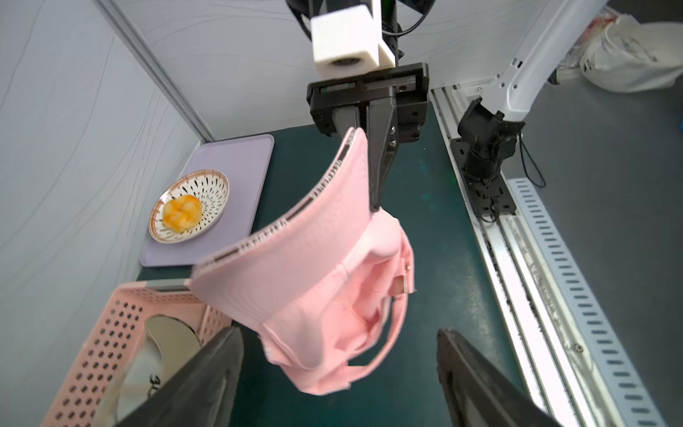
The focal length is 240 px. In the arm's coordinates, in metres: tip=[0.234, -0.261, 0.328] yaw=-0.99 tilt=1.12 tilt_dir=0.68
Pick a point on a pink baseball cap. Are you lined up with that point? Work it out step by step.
Pink baseball cap: pixel (309, 280)
Going straight down, the gripper lands at: (386, 381)
Offset right in the picture ≈ -0.024 m
Offset up in the picture ≈ 0.038 m
Picture right, in the arm's axes = (cos(yaw), sin(yaw)) = (cos(-0.99), sin(-0.99)) = (0.549, -0.836)
Picture up, in the arm's axes = (-sin(yaw), cos(yaw)) = (0.836, 0.549)
Move = offset right × picture right + offset up × picture up = -0.024 × (0.549, -0.836) + 0.038 × (0.836, 0.549) = (0.019, 0.041) m
Goal = tip + move = (0.234, -0.261) + (0.019, 0.041) = (0.253, -0.220) m
Length of the move = √(0.019² + 0.041²) = 0.045 m
Lined up (within 0.02 m)? 0.045 ≥ 0.02, so no
